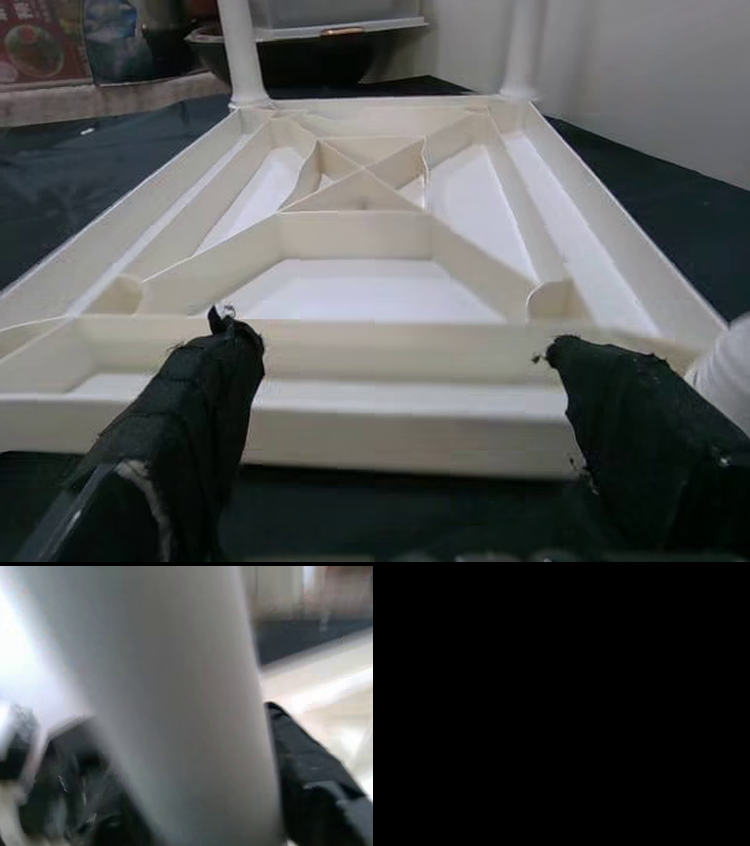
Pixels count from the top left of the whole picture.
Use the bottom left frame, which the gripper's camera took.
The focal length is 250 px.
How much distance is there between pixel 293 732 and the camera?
0.070 m

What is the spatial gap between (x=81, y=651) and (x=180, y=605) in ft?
0.068

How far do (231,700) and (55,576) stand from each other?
41 millimetres

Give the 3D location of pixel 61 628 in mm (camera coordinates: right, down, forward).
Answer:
(-23, -15, 46)

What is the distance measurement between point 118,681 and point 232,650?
0.080ft

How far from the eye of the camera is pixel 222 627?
0.051 metres

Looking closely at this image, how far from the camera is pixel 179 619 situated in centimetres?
4.6

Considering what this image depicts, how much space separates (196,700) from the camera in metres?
0.053

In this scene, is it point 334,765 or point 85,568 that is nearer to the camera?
point 85,568

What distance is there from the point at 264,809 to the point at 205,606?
0.153 feet

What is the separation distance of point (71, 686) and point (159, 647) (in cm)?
2.2

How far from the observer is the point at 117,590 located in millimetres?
42

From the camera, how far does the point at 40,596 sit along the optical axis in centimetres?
4.4

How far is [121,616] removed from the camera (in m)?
0.044

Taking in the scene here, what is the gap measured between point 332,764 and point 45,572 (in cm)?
7.3

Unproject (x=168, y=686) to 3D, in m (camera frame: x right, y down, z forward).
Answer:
(-0.004, -0.004, 0.050)

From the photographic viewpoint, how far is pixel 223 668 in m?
0.052

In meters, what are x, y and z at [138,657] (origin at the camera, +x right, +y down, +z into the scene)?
(-0.009, -0.009, 0.047)

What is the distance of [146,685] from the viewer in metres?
0.050
